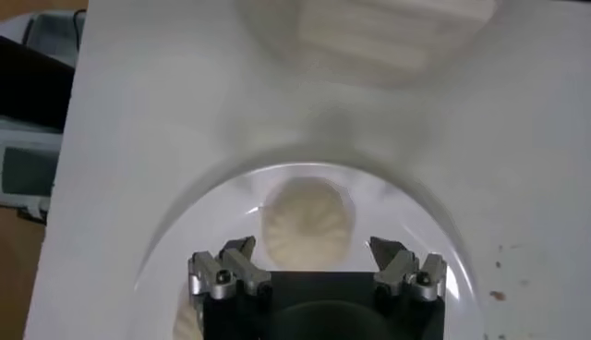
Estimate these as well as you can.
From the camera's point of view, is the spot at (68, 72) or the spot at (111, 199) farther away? spot at (68, 72)
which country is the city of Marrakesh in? Marrakesh is in Morocco.
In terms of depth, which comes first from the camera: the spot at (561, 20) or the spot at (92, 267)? spot at (92, 267)
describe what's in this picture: A black and grey gripper is over a round white dish holding pale, pleated bun-like items on a white table, with a blurry translucent object at the top and some brown crumbs on the right.
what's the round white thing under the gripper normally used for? holding or serving food
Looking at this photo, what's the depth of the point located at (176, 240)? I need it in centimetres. 27.7
